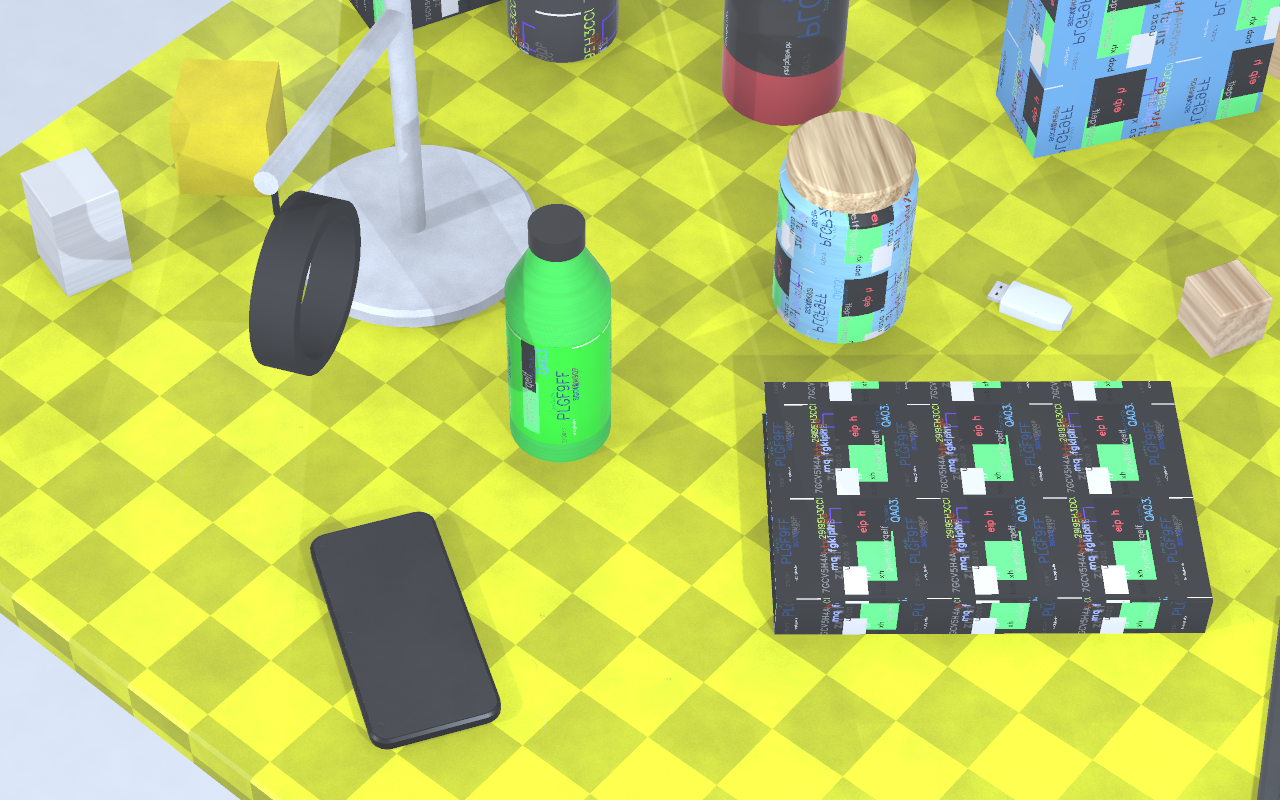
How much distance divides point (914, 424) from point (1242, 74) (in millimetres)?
359

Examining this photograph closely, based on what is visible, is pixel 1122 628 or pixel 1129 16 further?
pixel 1129 16

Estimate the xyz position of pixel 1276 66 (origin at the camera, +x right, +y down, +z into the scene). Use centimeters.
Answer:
(44.5, -23.3, 188.2)

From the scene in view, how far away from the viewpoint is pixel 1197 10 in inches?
63.17

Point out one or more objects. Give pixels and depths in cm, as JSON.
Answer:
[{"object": "block", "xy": [225, 124], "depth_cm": 158.6}, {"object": "plug", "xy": [1031, 305], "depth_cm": 155.8}]

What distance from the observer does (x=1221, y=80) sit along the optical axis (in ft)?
5.432

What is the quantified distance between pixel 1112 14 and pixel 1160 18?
34 millimetres

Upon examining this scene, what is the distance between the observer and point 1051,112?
1.631 meters

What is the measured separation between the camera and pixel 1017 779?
1.349m

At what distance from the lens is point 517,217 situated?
1.598m

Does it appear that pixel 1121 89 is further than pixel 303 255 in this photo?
Yes

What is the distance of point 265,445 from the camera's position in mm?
1494

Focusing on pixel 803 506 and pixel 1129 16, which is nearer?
pixel 803 506

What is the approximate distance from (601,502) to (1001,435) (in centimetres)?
22.1

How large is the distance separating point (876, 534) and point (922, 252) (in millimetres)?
244

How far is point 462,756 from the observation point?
4.448ft

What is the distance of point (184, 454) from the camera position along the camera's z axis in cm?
148.9

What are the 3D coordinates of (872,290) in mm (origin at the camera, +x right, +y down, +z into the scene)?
(131, -62, 1514)
